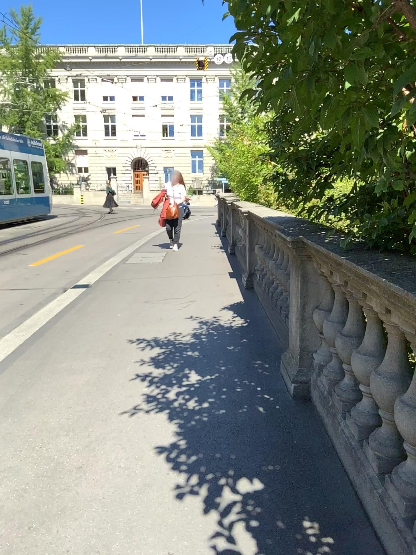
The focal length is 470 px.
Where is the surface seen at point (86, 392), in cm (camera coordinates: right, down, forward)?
(-86, 82, 326)

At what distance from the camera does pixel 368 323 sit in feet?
7.05

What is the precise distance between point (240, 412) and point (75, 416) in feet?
3.37

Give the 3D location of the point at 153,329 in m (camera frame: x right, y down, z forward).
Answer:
(-0.54, 0.53, 4.56)

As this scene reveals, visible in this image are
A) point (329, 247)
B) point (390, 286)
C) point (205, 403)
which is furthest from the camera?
point (205, 403)

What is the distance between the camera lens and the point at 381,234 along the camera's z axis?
6.86 feet

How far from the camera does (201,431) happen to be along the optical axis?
2.64m

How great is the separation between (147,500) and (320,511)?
753mm

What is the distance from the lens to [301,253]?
2994 mm

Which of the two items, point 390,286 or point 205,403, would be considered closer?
point 390,286

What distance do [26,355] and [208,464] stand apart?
7.50 ft

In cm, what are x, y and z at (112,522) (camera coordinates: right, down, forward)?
(-40, 103, 195)

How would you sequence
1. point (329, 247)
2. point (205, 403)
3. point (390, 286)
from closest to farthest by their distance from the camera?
point (390, 286) < point (329, 247) < point (205, 403)

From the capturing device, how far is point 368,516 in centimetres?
190

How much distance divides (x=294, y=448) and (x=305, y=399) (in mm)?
552

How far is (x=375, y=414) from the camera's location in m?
2.09

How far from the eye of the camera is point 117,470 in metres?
2.31

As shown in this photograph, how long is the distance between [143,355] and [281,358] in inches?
47.9

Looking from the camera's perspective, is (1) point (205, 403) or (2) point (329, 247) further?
(1) point (205, 403)

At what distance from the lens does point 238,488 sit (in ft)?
6.98

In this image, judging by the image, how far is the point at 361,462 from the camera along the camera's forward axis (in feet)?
6.68

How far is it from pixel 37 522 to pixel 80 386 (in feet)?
4.68
